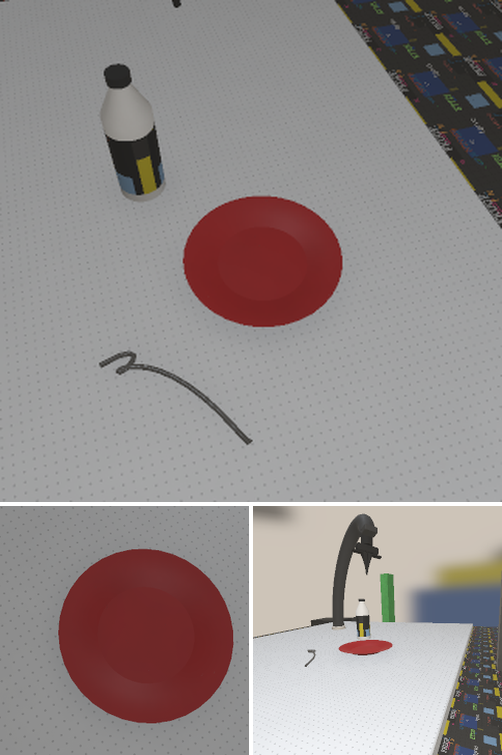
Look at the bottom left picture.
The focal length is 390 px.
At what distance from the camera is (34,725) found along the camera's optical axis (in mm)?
426

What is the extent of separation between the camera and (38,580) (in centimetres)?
46.1

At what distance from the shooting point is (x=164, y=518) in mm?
501

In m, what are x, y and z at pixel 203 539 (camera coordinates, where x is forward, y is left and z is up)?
(0.502, -0.103, 0.119)

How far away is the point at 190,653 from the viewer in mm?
462

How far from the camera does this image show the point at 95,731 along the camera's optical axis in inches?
17.05

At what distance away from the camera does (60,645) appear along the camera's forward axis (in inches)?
16.94

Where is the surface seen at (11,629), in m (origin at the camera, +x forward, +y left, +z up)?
(0.445, 0.126, 0.001)

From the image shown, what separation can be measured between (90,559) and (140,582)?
6.7cm

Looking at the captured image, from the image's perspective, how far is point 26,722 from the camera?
42.6cm

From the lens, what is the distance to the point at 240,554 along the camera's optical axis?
1.656 ft

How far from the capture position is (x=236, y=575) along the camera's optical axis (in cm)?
49.7

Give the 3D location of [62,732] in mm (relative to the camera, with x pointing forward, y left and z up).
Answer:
(428, 67, -109)
